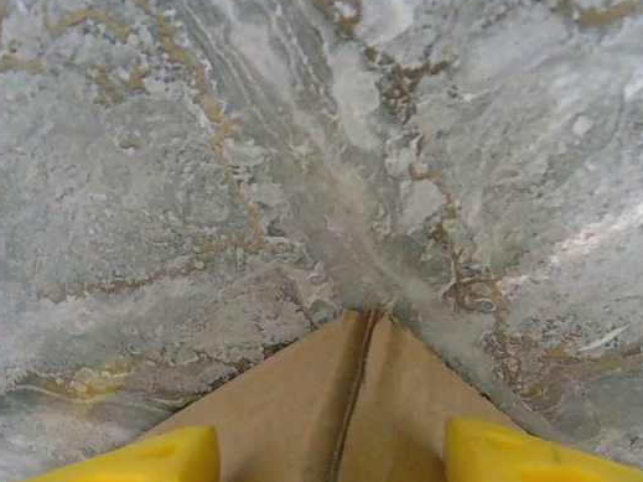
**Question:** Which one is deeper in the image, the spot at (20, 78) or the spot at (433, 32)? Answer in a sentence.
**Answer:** Out of the spot at (433, 32) and the spot at (20, 78), the one further from the camera is the spot at (20, 78).

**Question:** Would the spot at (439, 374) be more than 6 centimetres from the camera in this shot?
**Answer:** yep

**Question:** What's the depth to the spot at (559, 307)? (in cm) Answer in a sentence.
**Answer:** The depth of the spot at (559, 307) is 9.7 centimetres.

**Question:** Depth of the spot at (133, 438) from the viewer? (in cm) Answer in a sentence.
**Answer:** From the lens, the spot at (133, 438) is about 17.3 centimetres away.

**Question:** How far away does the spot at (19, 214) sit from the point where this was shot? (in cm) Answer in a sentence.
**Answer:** The spot at (19, 214) sits 11.5 centimetres from the camera.

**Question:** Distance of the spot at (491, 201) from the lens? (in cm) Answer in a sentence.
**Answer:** Relative to the camera, the spot at (491, 201) sits at a depth of 8.6 centimetres.

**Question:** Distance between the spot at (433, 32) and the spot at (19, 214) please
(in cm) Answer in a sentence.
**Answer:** The distance from the spot at (433, 32) to the spot at (19, 214) is 10.1 centimetres.

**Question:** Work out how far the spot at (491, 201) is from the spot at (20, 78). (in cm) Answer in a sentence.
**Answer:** From the spot at (491, 201) to the spot at (20, 78) it is 9.0 centimetres.

